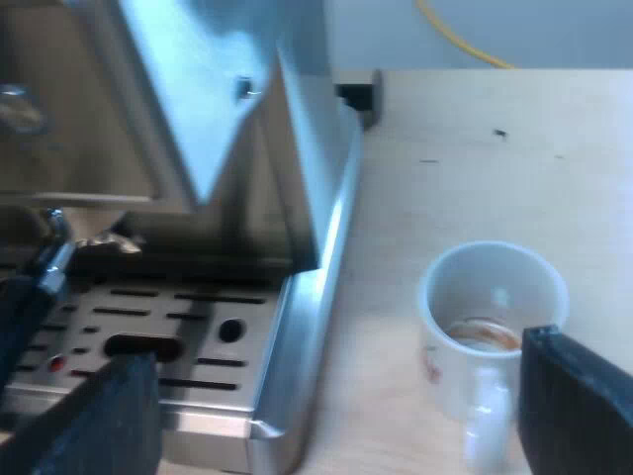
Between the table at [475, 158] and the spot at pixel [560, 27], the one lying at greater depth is the spot at pixel [560, 27].
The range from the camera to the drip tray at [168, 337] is 0.403m.
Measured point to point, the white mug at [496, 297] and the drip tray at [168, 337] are 0.218m apart.
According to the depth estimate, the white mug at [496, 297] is 0.397m from the camera.
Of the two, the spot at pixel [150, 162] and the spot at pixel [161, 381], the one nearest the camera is the spot at pixel [150, 162].
